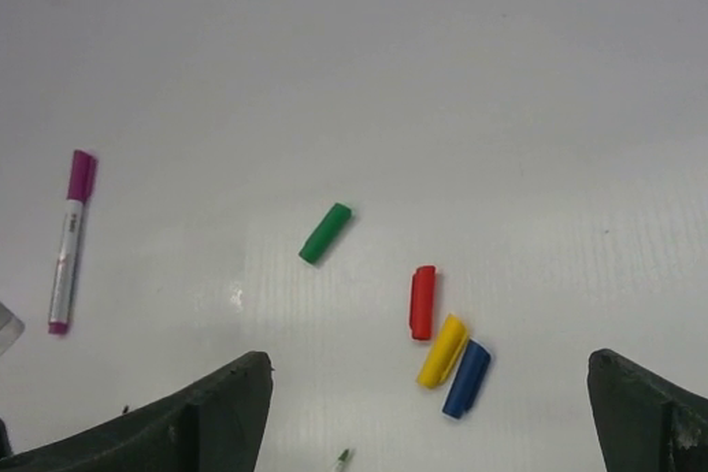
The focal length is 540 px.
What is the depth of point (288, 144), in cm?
36.4
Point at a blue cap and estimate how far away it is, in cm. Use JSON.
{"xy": [466, 379], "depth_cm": 28.6}
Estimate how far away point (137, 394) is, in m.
0.344
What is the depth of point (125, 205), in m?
0.388
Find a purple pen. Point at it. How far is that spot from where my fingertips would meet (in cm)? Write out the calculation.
Where the fingertips would meet: pixel (428, 362), depth ≈ 15.0 cm
Purple pen: pixel (67, 244), depth ≈ 38.2 cm
Forward = object depth - fingertip depth = 38.2 - 15.0 = 23.2 cm
Right of the fingertips ≈ -26.1 cm
Down from the fingertips ≈ -6.0 cm
Straight-line distance = √(forward² + right² + down²) = √(23.2² + (-26.1)² + (-6.0)²) = 35.4 cm
